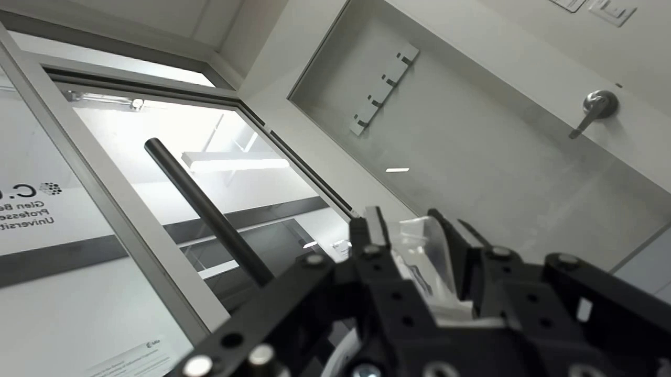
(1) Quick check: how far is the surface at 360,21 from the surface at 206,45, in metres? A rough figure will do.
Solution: 0.84 metres
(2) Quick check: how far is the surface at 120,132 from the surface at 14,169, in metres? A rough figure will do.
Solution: 0.78 metres
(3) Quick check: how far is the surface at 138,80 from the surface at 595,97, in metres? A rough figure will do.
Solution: 1.74 metres
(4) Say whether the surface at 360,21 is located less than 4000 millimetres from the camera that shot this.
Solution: Yes
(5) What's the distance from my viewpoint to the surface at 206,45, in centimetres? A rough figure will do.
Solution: 205 centimetres
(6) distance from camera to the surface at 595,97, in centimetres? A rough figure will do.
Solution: 141 centimetres
